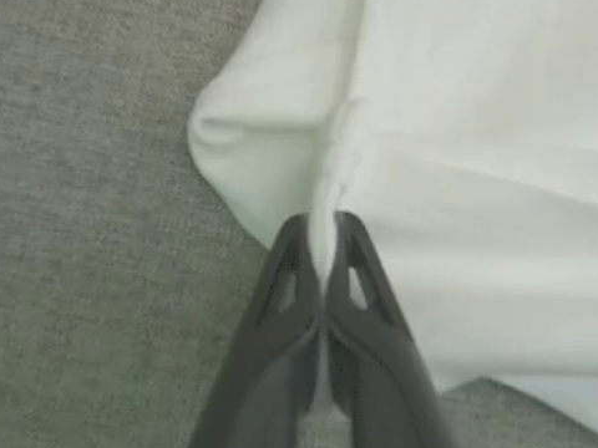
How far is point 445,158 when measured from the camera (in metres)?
0.145

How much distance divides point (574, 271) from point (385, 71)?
0.067 m

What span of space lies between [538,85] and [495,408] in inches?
3.45

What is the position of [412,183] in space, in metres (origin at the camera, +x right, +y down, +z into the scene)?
(0.026, -0.010, 0.144)

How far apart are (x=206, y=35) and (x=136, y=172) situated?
0.140ft

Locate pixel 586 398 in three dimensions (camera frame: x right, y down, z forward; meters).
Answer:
(0.076, 0.046, 0.165)

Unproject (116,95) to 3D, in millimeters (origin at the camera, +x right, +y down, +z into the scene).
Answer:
(-47, -33, 157)

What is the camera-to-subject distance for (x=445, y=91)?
0.154 m

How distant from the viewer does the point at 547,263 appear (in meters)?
0.149

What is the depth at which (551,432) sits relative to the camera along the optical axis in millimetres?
170

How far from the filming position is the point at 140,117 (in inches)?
6.19

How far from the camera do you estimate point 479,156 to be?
0.147 m

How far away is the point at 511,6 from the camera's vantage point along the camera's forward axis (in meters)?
0.162

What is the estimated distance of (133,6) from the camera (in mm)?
161

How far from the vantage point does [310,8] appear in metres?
0.151
